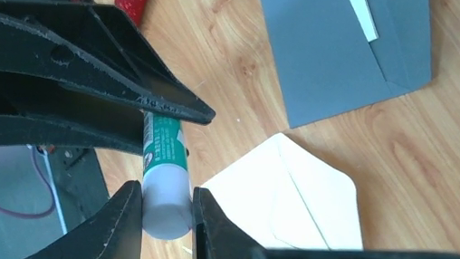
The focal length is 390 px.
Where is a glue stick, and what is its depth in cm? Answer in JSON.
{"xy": [167, 204], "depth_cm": 14.3}
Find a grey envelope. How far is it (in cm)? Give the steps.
Location: (343, 72)
Edge pixels: (267, 29), (429, 26)
Apparent size = √((429 − 267)² + (29 − 26)²) = 162 px
Real size ≈ 14.9 cm
Depth = focal length × real size / apparent size = 390 × 14.9 / 162 = 35.9 cm
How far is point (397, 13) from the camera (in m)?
0.319
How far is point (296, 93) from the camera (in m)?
0.379
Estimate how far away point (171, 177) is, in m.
0.154
